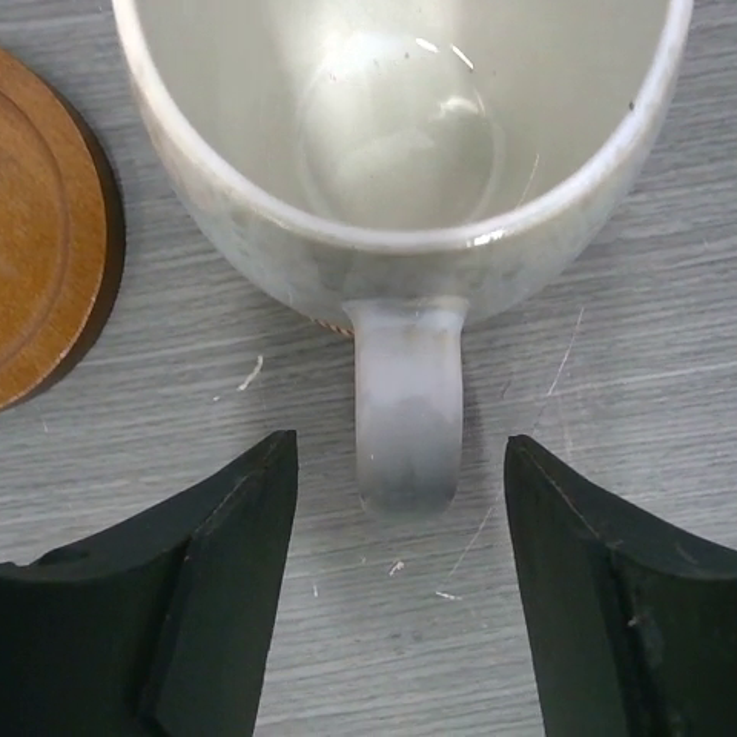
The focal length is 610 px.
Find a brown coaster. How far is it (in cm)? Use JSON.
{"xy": [25, 231], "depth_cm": 16.4}
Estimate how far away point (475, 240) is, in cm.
8.0
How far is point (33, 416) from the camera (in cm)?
17.7
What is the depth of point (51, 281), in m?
0.165
